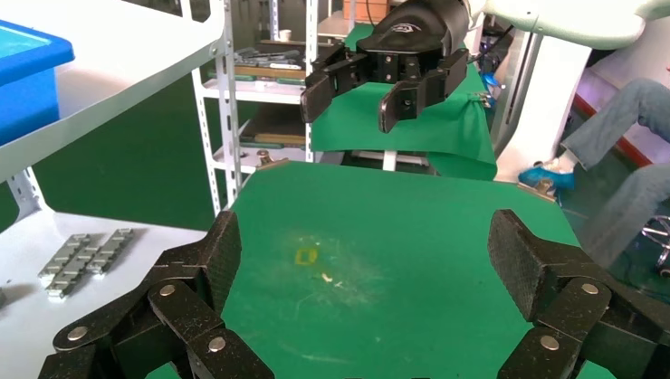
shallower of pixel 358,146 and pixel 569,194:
Pixel 358,146
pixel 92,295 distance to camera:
0.7 m
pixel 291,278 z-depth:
0.6 m
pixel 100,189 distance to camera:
2.3 m
